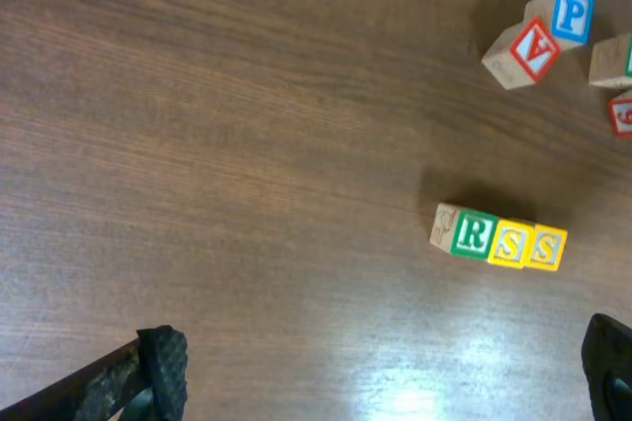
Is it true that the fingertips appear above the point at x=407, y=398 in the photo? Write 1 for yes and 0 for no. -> 1
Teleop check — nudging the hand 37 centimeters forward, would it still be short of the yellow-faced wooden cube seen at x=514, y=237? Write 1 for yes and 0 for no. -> 0
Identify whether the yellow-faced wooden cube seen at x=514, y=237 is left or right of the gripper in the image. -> right
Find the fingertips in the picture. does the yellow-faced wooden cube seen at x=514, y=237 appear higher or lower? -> higher
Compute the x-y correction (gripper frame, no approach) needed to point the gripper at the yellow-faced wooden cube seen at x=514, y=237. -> right 9.7 centimeters; down 5.7 centimeters
